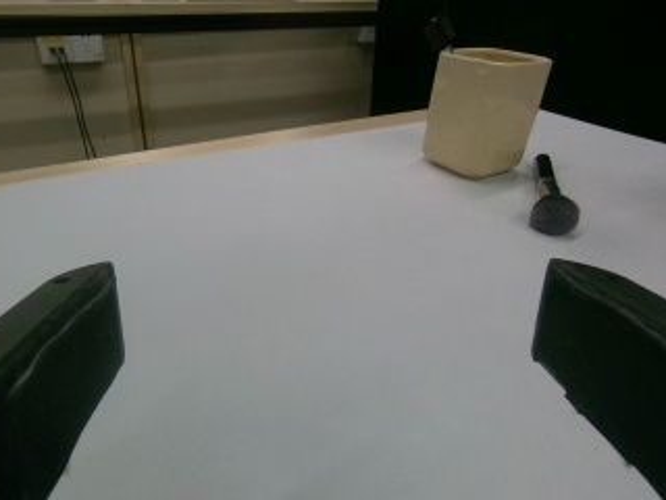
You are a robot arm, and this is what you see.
Q1. If this photo were printed and then turned round through a half circle, which side would the cream square cup be on, left or right?
A1. left

Q2. To drag the cream square cup toward the centre of the photo, which way should it be pulled, left or right?
A2. left

